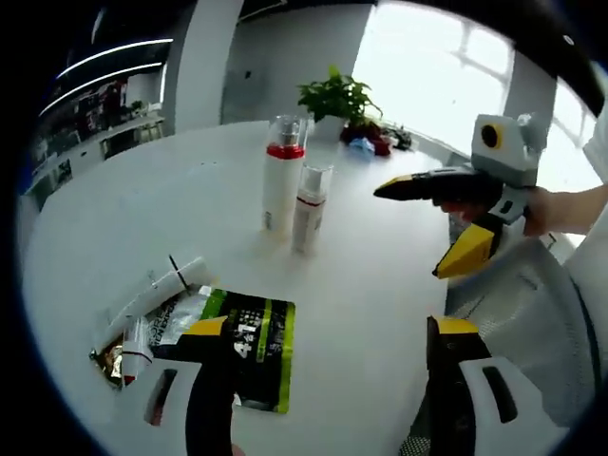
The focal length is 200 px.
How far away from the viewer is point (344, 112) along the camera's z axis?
2.433 feet

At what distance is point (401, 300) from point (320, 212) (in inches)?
5.97

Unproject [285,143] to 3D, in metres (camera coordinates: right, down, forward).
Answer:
(-0.043, -0.100, 0.205)

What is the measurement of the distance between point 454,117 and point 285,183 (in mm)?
2205

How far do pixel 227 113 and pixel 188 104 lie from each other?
1.036 m

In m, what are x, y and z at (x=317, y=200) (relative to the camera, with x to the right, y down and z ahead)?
(-0.007, -0.035, 0.214)

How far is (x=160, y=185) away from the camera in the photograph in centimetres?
32.8

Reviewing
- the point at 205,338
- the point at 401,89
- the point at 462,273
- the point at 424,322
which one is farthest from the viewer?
the point at 401,89

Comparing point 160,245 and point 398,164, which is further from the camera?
point 398,164

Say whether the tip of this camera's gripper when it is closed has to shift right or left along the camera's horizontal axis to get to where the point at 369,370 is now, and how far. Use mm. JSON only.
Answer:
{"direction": "right", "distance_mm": 46}

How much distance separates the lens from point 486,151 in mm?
138

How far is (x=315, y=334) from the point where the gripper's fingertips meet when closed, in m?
0.076

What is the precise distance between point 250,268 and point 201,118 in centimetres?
273.1

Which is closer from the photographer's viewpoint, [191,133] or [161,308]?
[161,308]

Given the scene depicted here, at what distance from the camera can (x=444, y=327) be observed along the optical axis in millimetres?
86

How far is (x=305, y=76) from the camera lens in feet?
6.201

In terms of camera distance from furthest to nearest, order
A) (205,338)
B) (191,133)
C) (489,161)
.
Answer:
1. (191,133)
2. (489,161)
3. (205,338)

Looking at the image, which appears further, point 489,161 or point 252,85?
point 252,85

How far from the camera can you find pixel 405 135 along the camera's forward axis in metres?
1.279

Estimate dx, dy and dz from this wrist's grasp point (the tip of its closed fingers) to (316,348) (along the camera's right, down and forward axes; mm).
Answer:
(-4, 59, 47)

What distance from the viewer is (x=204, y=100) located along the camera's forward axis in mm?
1780

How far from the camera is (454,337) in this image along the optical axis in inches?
2.87

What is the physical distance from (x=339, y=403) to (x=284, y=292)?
133 millimetres

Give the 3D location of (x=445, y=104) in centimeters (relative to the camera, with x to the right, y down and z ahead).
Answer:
(124.8, -133.2, 147.5)

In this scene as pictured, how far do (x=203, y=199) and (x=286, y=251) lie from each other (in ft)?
0.652

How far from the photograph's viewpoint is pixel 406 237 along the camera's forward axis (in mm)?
357

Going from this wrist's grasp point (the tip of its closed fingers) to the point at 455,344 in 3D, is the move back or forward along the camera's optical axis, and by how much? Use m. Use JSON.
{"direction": "back", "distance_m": 0.057}
